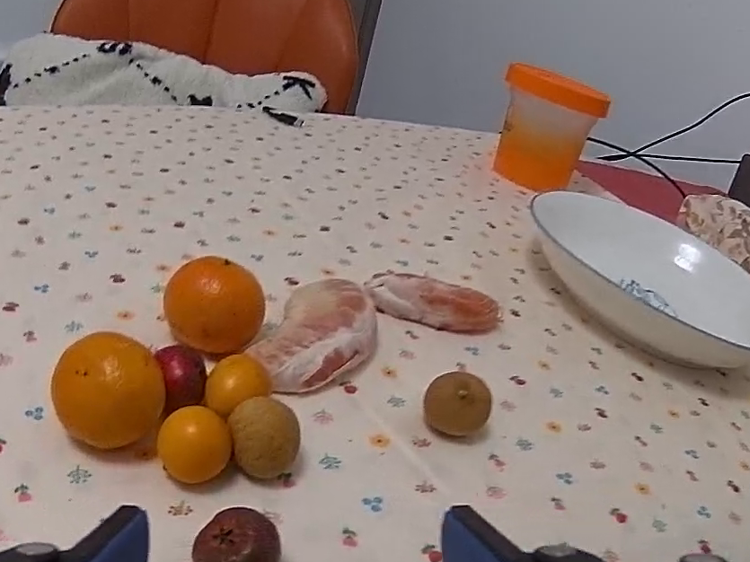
width across the orange fruit at pixel (108, 386): 3.7 cm
the orange-lidded cup at pixel (552, 114) → the orange fruit at pixel (108, 386) length: 49.0 cm
